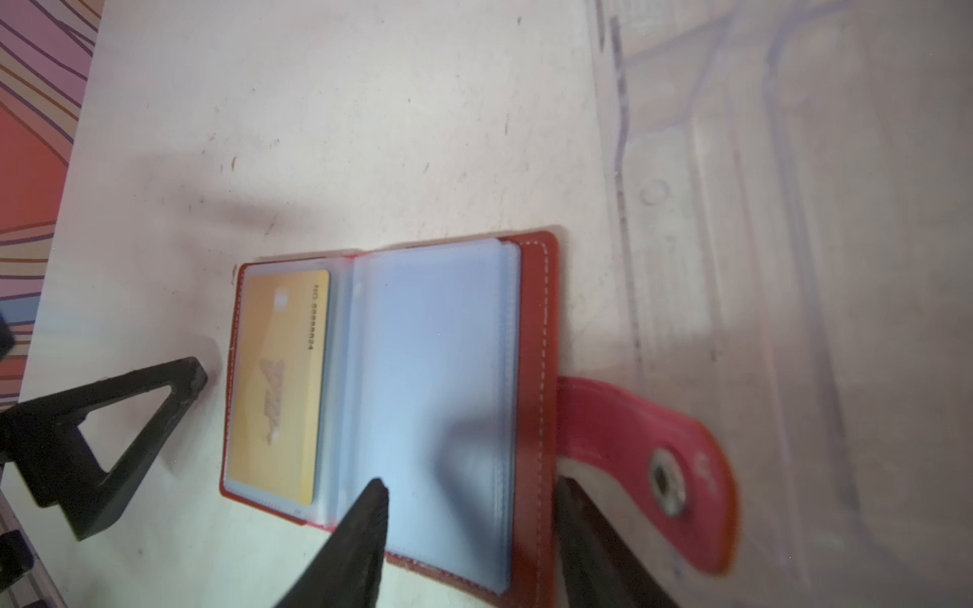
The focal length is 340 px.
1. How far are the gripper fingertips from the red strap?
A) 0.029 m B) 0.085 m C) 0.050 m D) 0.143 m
C
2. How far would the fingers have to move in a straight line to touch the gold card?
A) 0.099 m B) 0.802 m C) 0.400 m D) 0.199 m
A
